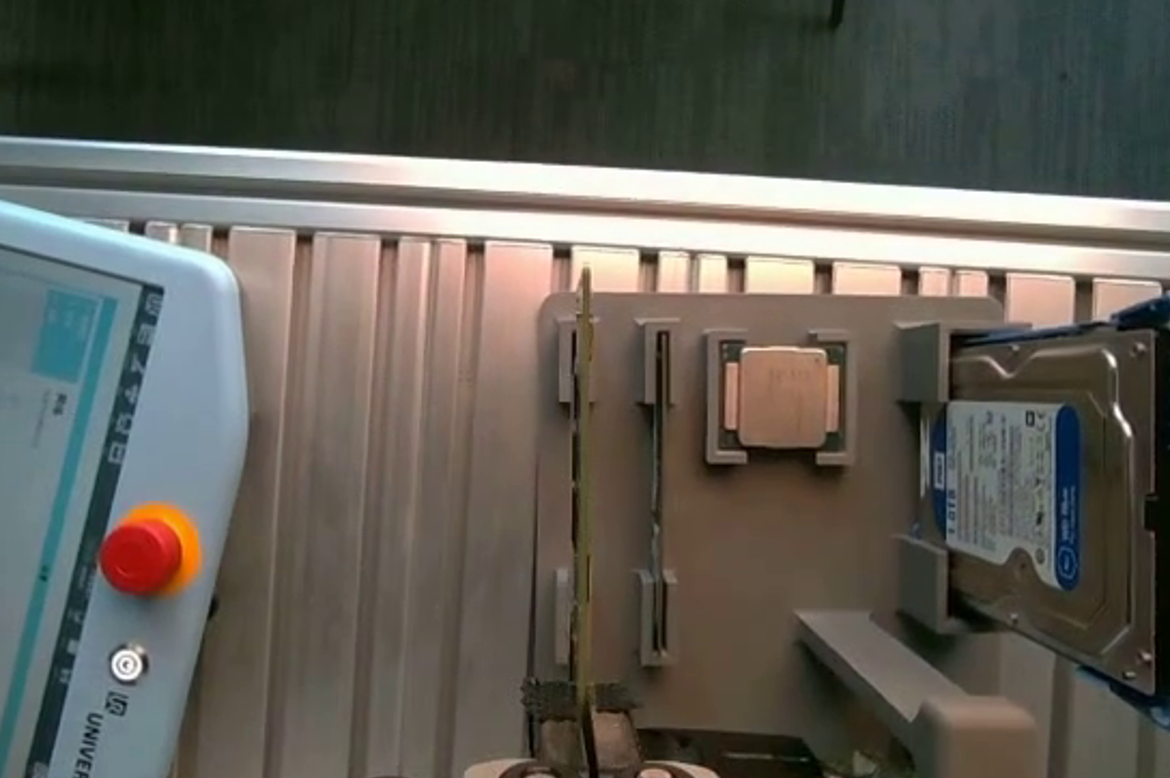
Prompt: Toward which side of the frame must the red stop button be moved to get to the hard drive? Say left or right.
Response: right

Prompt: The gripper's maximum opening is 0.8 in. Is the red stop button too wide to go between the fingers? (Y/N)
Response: Y

